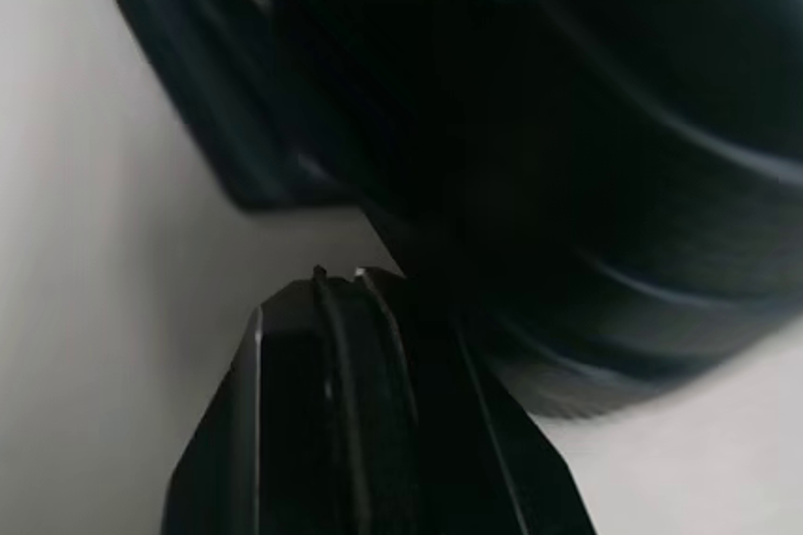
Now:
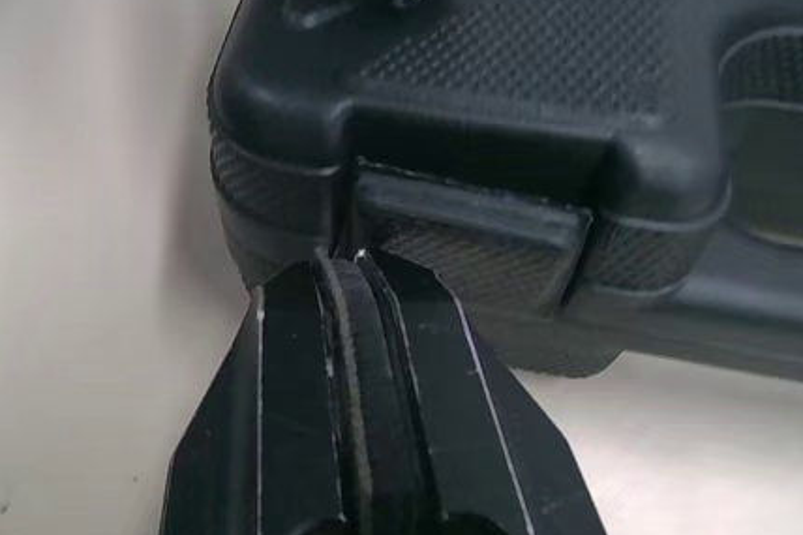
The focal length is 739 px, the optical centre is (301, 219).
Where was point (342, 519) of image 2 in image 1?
on the gripper
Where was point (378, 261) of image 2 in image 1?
on the gripper
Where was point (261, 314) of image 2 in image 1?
on the gripper
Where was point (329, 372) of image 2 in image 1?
on the gripper
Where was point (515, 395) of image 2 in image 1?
on the gripper
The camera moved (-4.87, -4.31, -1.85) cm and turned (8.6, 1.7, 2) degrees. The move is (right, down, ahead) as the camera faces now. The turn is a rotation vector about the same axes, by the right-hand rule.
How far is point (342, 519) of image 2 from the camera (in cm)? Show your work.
Match in image 1: it moves with the camera, so can't triangulate
Depth by eye: about 5.5 cm
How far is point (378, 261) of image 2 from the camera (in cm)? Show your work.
Match in image 1: it moves with the camera, so can't triangulate
Depth by eye: about 8.7 cm
